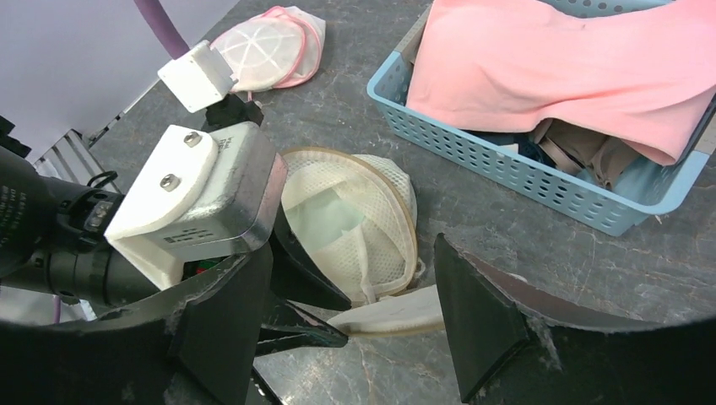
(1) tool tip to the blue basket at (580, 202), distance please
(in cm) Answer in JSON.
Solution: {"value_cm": 26.6}
